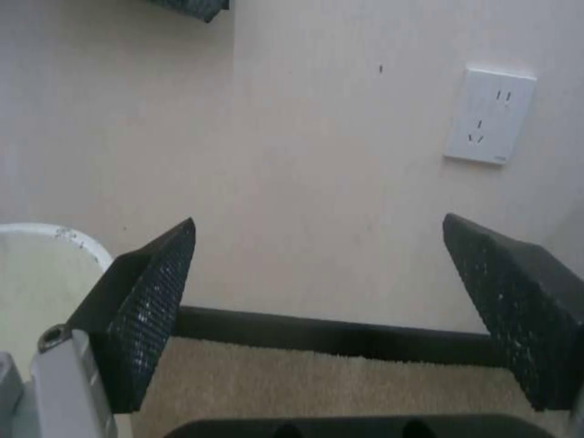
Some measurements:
depth from camera for the surface at (171, 218)
[mm] Roughly is fine.
Approx. 469 mm
depth of the surface at (55, 275)
[mm] Roughly is fine.
Approx. 293 mm
What's the camera depth reading for the surface at (25, 274)? [mm] Roughly is fine.
Approx. 289 mm
